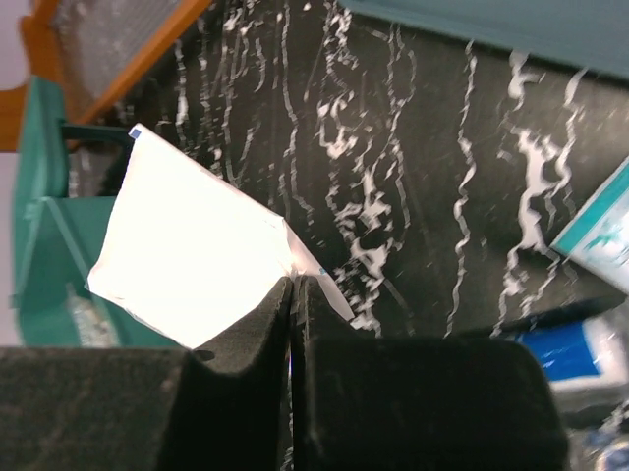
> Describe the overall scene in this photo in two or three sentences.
A dark gripper at the bottom of the view is at the edge of a flat white item above a black surface with white, marble-like veins. A green container stands on the left, and part of a grey-blue object shows at the top right. Other partly visible items, including one with teal and white colouring and one with a blue patch, lie along the right side.
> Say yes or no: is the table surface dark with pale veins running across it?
Yes, it is.
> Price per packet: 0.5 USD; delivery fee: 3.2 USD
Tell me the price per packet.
The price per packet is 0.5 USD.
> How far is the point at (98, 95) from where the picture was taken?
The depth of the point at (98, 95) is 45.7 centimeters.
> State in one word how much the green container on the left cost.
Unknown
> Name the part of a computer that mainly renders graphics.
The graphics card (GPU).
